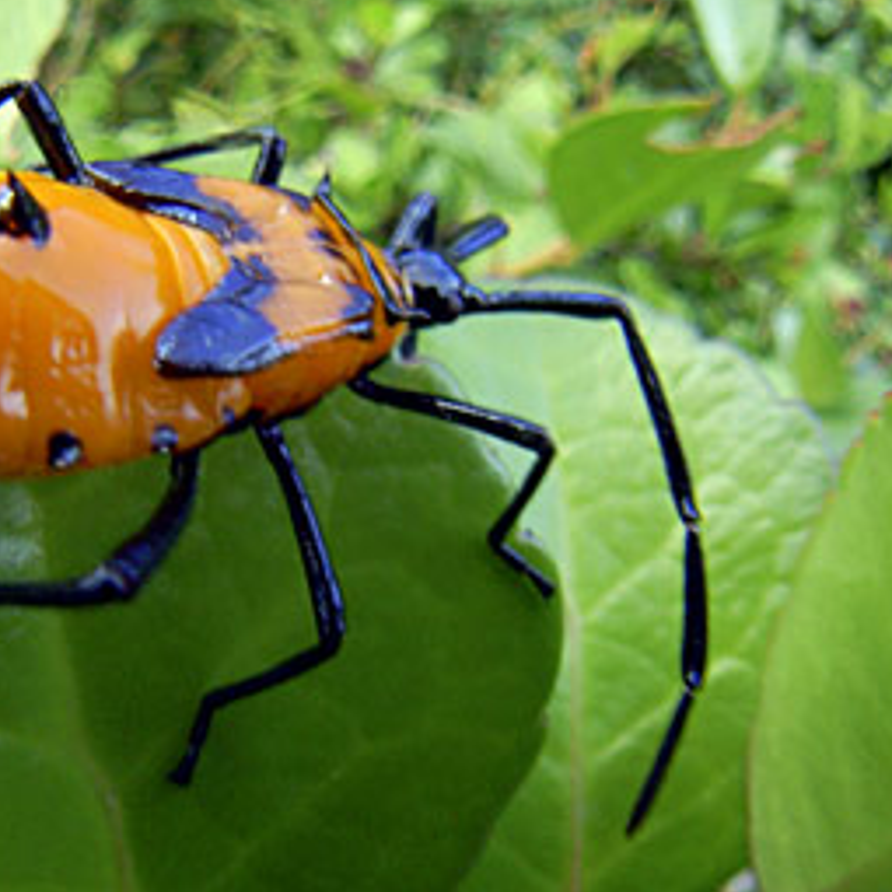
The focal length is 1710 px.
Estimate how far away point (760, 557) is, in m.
0.081
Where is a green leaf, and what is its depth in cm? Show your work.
Pixel: (645, 166)
Opposite edges: (550, 187), (781, 134)
Size in pixels = sqrt((781 - 550)**2 + (187 - 134)**2) = 237 px
Actual size ~ 2.0 cm
Distance = focal length * actual size / size in pixels = 1710 * 2.0 / 237 = 14.4 cm
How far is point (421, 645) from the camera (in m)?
0.067
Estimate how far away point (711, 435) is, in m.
0.085
